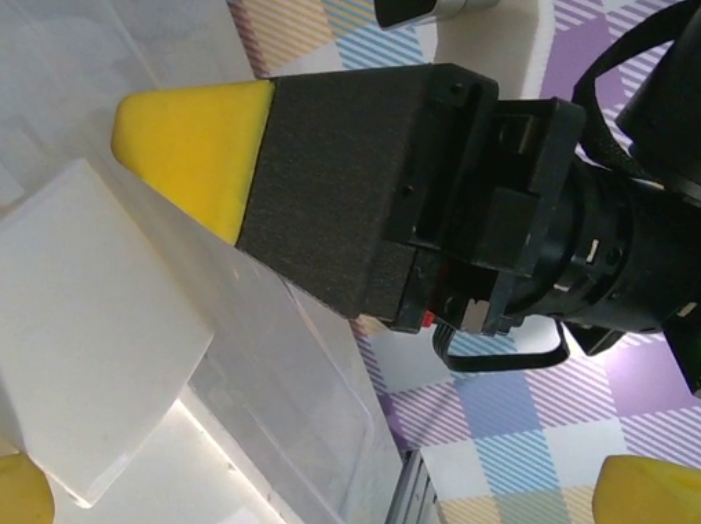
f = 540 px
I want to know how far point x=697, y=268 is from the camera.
Around 0.188 meters.
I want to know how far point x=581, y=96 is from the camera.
Around 0.185 meters.
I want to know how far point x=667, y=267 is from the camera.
Around 0.181 meters.
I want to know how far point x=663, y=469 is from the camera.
Around 0.084 meters.
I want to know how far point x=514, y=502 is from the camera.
Around 0.723 meters.
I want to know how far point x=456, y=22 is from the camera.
Around 0.167 meters.
